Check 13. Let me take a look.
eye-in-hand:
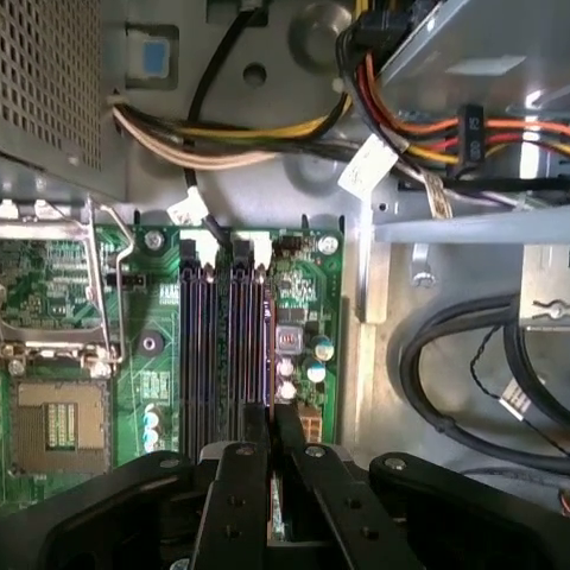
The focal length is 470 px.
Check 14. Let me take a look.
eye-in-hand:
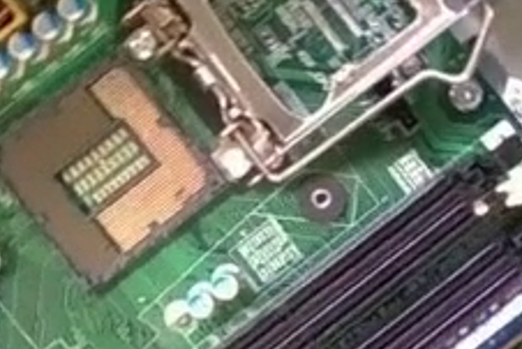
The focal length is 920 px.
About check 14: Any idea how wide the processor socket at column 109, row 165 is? about 40mm
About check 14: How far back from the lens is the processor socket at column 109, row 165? about 221mm
